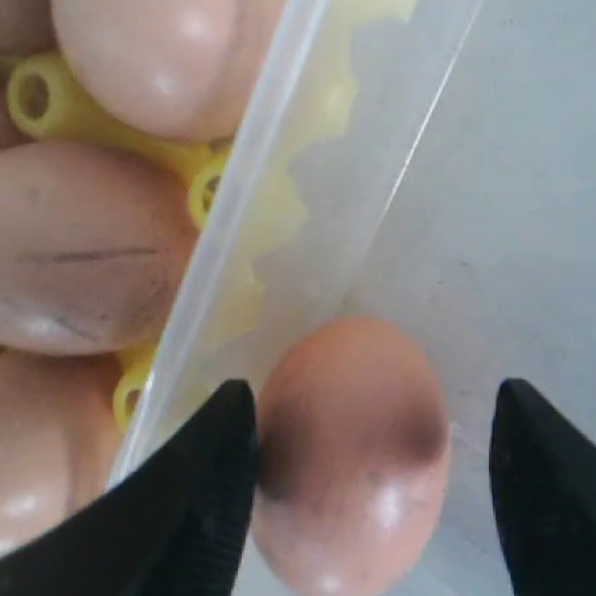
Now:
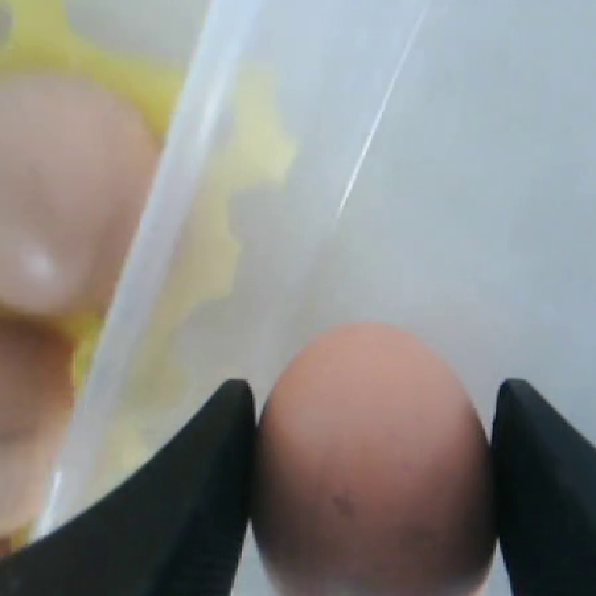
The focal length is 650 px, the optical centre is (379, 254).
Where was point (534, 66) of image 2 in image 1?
out of view
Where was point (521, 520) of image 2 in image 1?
on the gripper
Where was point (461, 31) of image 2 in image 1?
out of view
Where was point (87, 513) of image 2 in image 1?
on the gripper
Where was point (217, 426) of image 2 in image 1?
on the gripper
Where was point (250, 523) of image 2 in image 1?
on the gripper
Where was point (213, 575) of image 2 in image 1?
on the gripper
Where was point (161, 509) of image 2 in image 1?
on the gripper
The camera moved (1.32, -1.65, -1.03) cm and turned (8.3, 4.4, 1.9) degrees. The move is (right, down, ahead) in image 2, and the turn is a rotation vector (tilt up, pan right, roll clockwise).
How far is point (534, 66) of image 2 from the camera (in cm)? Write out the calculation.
Match in image 1: out of view, so can't triangulate
Estimated depth ≈ 14.4 cm
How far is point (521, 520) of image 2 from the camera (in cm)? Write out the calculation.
Match in image 1: it moves with the camera, so can't triangulate
Estimated depth ≈ 10.2 cm
